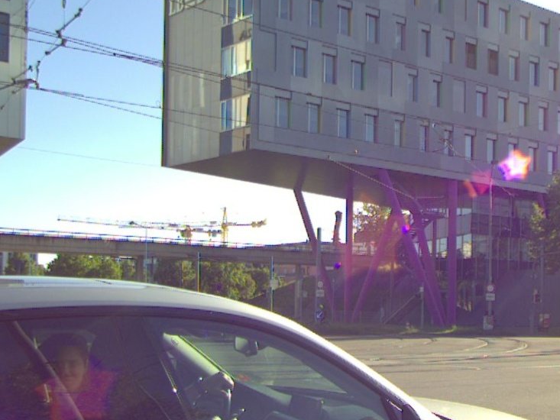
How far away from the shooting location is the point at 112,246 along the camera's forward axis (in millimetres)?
68879

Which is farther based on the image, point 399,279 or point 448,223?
point 399,279

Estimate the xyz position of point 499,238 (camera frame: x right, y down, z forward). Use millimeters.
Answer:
(21312, 2810, 73891)

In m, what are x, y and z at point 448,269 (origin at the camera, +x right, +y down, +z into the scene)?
(13.98, 4.86, 62.81)

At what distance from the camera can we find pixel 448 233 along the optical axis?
63.2 metres

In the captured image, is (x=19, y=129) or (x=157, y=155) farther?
(x=157, y=155)

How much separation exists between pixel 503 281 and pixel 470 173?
10130 millimetres

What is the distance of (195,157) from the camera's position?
191ft

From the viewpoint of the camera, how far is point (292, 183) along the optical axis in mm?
69720

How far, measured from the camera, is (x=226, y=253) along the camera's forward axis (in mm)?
74891

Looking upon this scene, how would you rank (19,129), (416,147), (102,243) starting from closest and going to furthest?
1. (19,129)
2. (416,147)
3. (102,243)

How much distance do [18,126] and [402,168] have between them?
3031 centimetres

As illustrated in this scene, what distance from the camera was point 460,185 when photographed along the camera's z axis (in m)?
68.7

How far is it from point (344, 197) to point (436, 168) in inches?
559

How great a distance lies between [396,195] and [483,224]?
9479 mm

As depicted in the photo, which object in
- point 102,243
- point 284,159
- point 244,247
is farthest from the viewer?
point 244,247

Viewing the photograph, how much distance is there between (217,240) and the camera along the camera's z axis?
246ft

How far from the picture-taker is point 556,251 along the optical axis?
180 feet

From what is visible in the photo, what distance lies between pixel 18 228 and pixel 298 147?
2846 centimetres

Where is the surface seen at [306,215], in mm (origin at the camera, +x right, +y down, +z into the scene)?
(2449, 574, 70644)

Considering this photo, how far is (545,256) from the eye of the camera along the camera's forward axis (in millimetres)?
54906

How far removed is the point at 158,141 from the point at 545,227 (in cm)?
2975

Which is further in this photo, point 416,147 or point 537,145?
point 537,145
